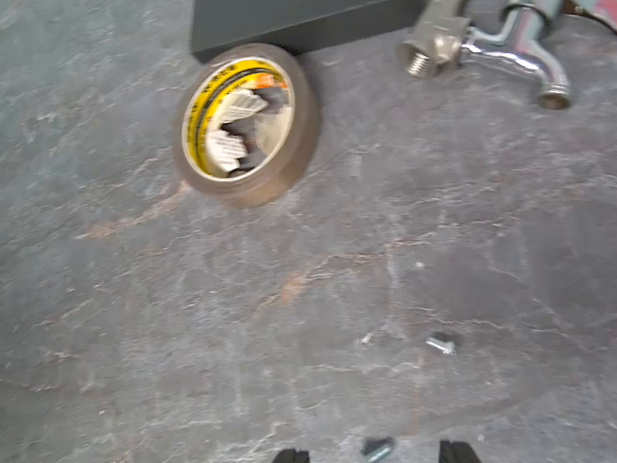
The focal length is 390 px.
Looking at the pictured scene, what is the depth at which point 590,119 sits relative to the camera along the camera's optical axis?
19.4 centimetres

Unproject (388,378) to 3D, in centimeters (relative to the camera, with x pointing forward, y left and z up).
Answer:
(20.4, -4.3, -7.3)

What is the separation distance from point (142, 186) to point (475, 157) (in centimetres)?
23.9

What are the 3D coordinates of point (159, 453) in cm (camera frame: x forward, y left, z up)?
(25.1, 8.8, -12.6)

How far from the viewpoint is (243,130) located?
0.941ft

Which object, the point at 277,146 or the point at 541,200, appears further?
the point at 277,146

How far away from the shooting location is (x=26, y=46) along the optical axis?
0.433 meters

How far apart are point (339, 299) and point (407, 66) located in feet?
0.448

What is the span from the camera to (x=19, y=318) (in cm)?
33.4

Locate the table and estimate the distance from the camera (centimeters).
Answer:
(610, 278), 17.0 centimeters

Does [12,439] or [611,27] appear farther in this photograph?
[12,439]

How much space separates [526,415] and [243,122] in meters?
0.242

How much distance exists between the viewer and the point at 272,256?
25.5cm

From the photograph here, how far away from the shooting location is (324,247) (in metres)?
0.241

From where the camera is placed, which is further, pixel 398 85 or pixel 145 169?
pixel 145 169

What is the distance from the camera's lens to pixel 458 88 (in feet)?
0.759

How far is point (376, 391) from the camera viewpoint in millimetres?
204

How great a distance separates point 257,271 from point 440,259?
0.374ft
